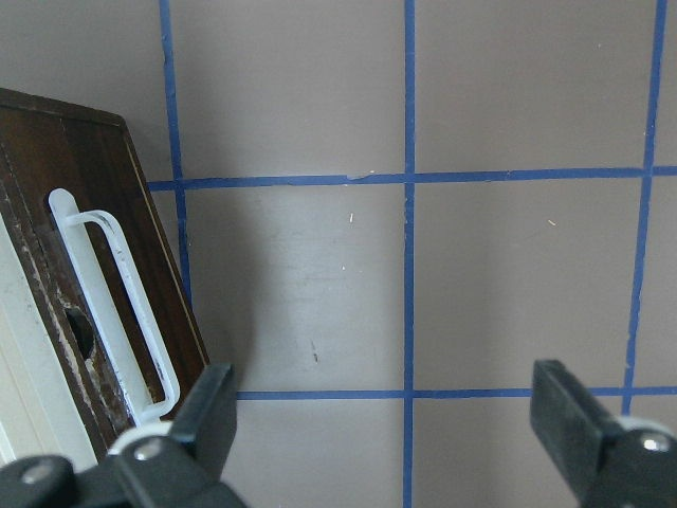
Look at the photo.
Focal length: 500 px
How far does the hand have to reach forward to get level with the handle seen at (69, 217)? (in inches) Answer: The forward offset of the handle seen at (69, 217) from the gripper's fingertips along the tool axis is 7.7 in.
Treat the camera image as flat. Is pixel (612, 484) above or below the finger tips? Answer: Pixel (612, 484) appears below the finger tips in the camera image.
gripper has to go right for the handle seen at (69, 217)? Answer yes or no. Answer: No.
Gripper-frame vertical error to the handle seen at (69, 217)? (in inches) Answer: The TCP, moving up or down in the tool frame to center on the handle seen at (69, 217), needs to go 0.9 in up.
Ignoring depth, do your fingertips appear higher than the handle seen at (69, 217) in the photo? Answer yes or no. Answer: No.
